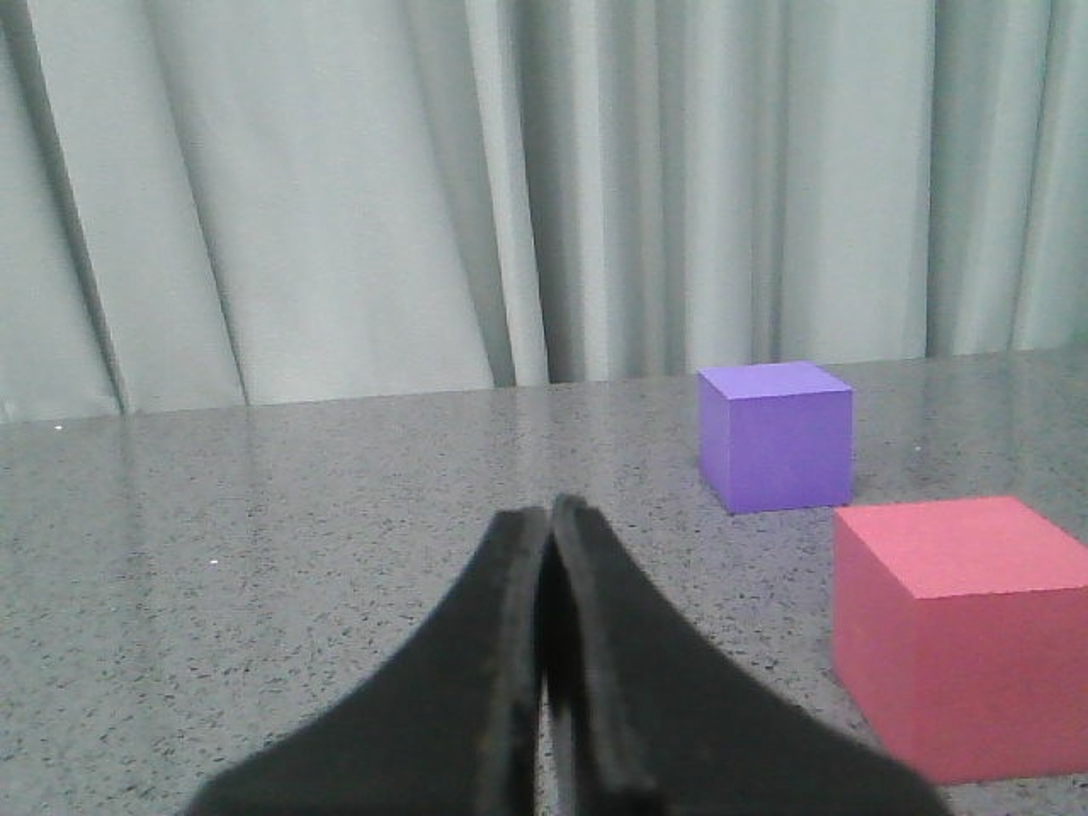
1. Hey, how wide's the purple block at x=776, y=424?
About 7.7 cm, judging by the image.
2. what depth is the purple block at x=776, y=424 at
Estimated at 40.2 cm.
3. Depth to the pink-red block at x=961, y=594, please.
The pink-red block at x=961, y=594 sits about 22.0 cm away.
